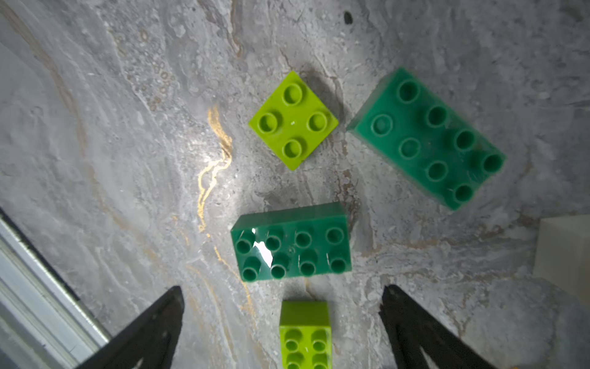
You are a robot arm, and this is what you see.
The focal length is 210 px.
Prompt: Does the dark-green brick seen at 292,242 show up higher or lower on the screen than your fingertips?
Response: In the image, the dark-green brick seen at 292,242 appears higher than the fingertips.

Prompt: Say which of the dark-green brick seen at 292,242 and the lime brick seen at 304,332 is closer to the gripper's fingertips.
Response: The dark-green brick is nearer.

